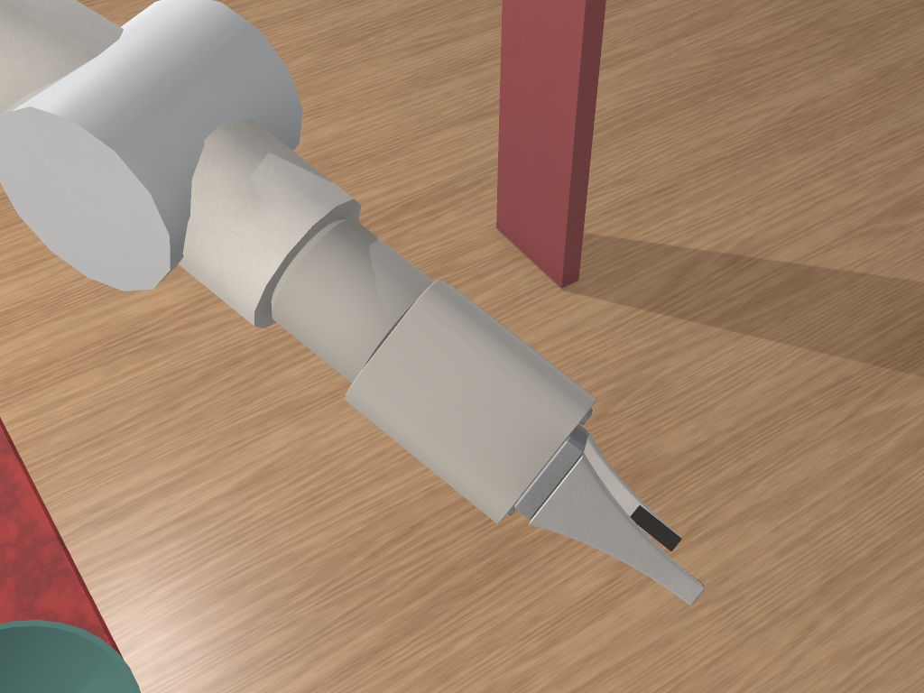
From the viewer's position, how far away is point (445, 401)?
34.1 cm

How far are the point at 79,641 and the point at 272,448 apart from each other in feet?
3.74

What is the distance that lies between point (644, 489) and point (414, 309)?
1291 millimetres

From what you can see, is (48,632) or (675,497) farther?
(675,497)

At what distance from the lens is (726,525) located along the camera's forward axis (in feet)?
5.07

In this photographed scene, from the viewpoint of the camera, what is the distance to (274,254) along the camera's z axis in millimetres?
356

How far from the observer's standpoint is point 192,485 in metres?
1.59

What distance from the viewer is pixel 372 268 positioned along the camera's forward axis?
36.2 centimetres

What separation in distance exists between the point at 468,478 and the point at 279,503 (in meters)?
1.27

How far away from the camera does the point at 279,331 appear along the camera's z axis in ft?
5.93

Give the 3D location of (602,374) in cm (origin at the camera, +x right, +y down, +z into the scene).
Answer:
(21.6, 4.4, 174.0)

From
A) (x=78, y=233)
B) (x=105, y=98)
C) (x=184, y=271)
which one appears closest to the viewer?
(x=105, y=98)

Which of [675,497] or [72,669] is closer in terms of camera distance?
[72,669]

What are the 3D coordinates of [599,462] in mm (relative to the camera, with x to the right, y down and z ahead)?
(51, 43, 415)

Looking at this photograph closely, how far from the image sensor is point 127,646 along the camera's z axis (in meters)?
1.42

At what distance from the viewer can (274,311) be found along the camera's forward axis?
37.1 centimetres

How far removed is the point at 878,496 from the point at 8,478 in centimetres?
128.6

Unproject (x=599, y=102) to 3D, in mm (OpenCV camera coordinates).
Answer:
(274, -487, 2253)

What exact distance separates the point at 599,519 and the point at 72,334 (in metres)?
1.64

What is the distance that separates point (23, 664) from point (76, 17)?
0.30 m

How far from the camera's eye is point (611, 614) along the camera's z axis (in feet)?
4.75

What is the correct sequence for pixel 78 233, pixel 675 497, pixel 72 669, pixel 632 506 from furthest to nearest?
pixel 675 497 > pixel 72 669 > pixel 632 506 > pixel 78 233
